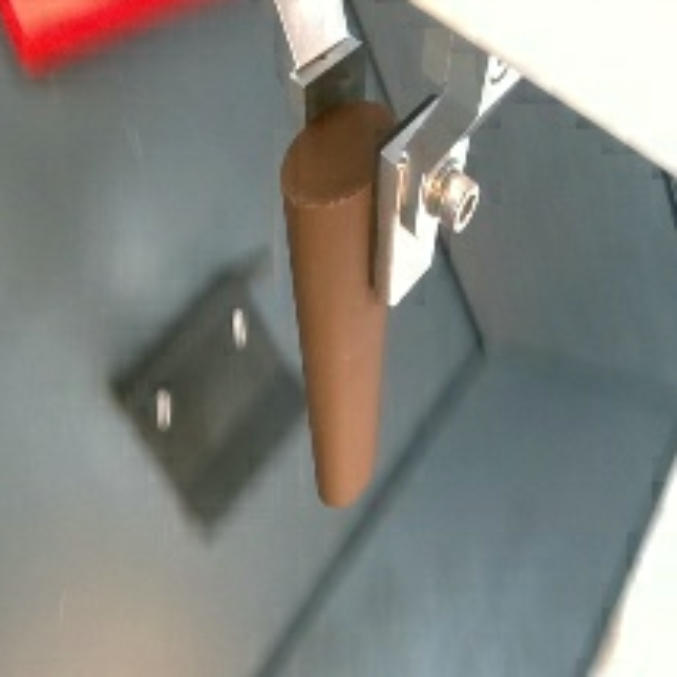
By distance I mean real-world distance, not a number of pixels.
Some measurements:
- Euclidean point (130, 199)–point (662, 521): 571 mm
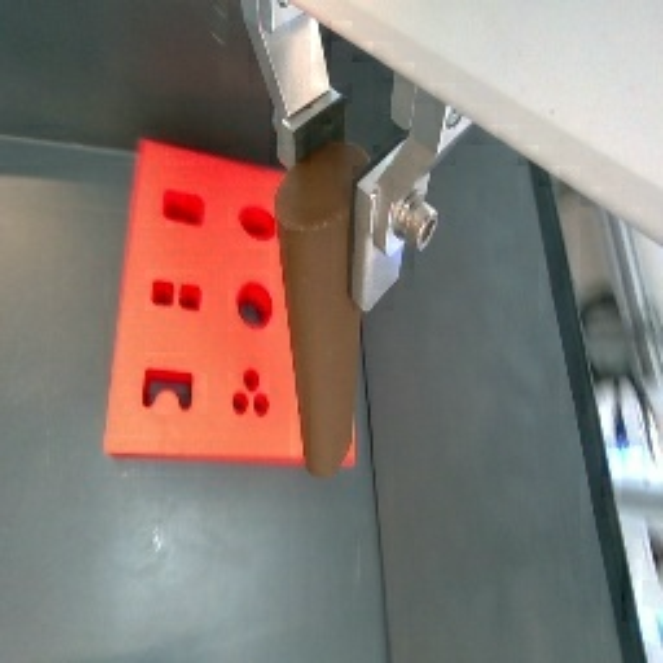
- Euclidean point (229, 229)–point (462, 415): 281 mm
